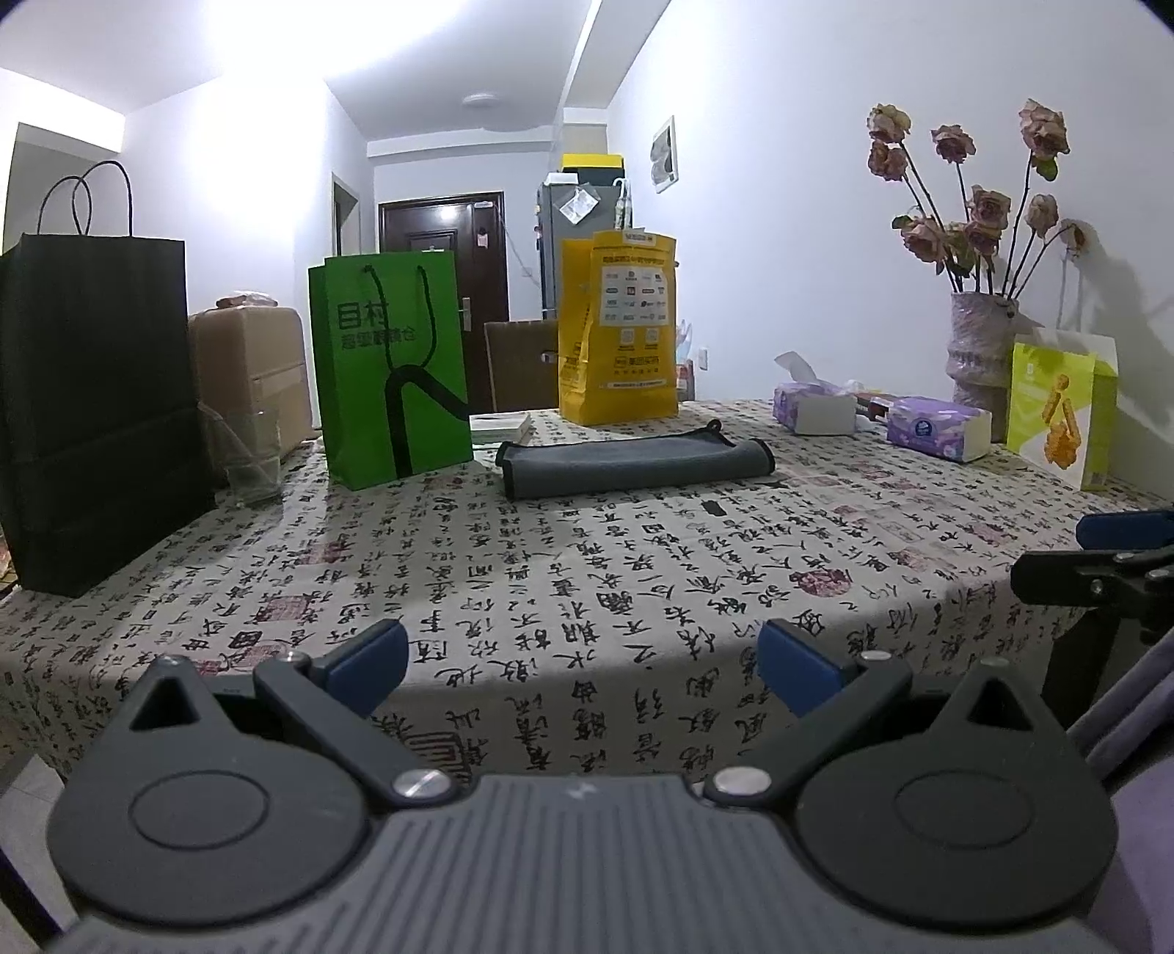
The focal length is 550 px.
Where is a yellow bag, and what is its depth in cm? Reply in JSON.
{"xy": [617, 330], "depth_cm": 83.2}
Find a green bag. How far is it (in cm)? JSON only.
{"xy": [392, 366], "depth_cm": 61.0}
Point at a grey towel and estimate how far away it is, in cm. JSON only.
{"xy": [635, 464], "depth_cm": 56.5}
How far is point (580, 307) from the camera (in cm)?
87.0
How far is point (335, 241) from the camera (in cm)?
347.2
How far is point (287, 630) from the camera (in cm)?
31.5
